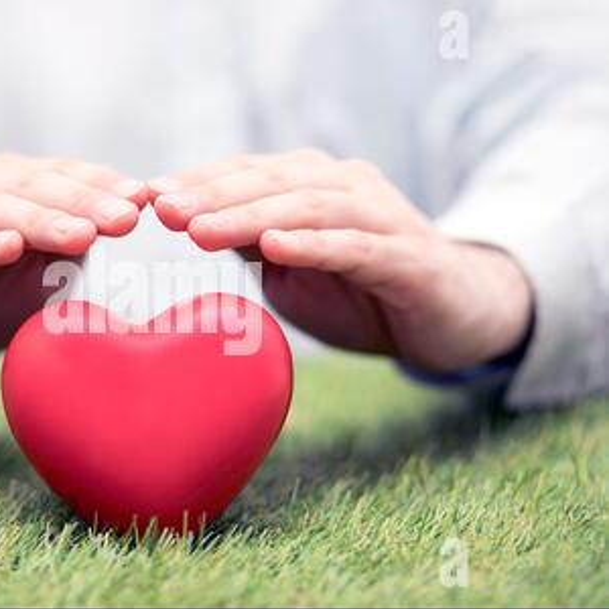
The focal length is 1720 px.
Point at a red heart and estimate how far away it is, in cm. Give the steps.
Location: (149, 409)
Endpoints: (7, 417), (289, 398)
Span in pixels = √((289 - 7)² + (417 - 398)²) = 283 px
Physical span ≈ 10.5 cm
Depth = focal length · physical span / span in pixels = 1720 · 10.5 / 283 = 63.8 cm
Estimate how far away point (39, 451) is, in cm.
64.7
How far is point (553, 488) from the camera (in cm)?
69.8
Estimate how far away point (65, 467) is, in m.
0.642
